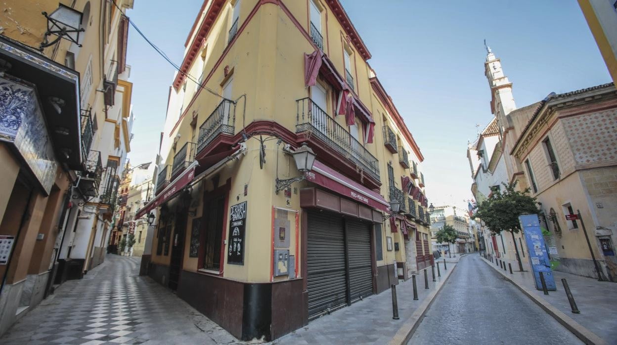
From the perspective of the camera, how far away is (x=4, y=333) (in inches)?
185

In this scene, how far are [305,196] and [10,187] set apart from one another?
4869 mm

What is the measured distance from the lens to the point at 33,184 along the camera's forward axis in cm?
498

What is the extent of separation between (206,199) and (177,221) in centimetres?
367

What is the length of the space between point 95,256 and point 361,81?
860 inches

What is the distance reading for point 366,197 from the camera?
26.1ft

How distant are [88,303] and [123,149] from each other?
1726cm

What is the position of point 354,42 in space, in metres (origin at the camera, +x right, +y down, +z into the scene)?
(2.29, -6.53, 12.59)

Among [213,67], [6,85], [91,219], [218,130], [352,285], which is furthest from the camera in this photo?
[91,219]

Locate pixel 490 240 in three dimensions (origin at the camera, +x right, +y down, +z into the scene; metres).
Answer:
(26.42, 9.93, 36.41)

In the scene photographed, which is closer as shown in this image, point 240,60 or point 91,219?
point 240,60

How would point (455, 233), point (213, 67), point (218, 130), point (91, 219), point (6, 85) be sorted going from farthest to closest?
point (455, 233)
point (91, 219)
point (213, 67)
point (218, 130)
point (6, 85)

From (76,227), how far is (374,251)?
1462cm

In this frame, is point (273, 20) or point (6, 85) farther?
point (273, 20)

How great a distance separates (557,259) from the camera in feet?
43.4

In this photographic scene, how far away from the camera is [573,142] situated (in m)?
11.0

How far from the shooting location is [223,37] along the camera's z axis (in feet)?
32.2

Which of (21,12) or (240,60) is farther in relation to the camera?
(240,60)

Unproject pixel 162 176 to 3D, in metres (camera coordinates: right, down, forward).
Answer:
(-7.80, 0.23, 13.45)

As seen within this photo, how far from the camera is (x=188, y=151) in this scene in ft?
34.8

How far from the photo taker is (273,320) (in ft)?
16.1

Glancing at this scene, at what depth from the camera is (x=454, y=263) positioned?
2466cm

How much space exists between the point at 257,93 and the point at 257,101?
0.75 feet
